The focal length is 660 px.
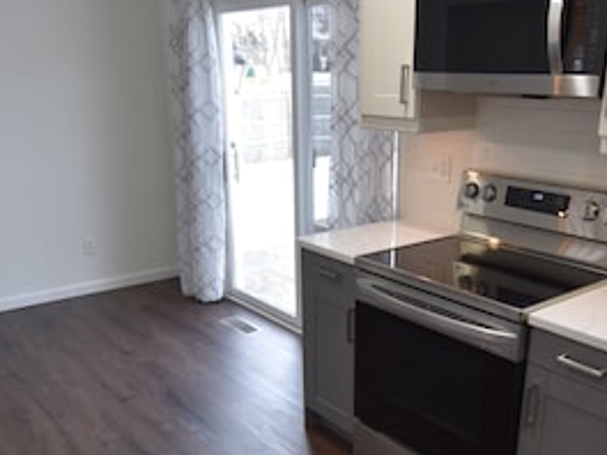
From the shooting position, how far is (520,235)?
2.59 metres

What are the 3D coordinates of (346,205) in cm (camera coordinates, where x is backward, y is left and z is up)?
(-349, -23, 10)

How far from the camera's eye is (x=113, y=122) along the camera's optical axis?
5.03 metres

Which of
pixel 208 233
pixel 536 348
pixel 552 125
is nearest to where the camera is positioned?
pixel 536 348

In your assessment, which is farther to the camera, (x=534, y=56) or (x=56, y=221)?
(x=56, y=221)

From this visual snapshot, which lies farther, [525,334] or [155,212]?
[155,212]

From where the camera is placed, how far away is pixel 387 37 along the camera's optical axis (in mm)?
2647

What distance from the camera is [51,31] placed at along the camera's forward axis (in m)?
4.68

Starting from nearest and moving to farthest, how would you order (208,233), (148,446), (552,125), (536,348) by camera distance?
(536,348) → (552,125) → (148,446) → (208,233)

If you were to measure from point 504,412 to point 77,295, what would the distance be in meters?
3.81

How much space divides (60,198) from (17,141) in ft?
1.54

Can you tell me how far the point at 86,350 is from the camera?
4069mm

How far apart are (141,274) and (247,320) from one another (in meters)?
1.25

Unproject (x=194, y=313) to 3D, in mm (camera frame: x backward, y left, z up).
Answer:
(-4646, 751, -624)

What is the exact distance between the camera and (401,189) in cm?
316

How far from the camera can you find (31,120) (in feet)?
15.4

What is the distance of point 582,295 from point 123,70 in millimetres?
3867

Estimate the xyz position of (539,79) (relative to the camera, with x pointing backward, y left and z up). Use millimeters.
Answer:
(-2117, -756, 463)

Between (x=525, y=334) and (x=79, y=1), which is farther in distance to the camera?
(x=79, y=1)

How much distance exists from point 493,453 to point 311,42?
8.60 ft

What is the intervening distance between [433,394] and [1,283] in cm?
357

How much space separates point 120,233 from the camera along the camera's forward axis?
5.20 m

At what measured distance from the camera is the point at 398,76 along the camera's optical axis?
262 centimetres
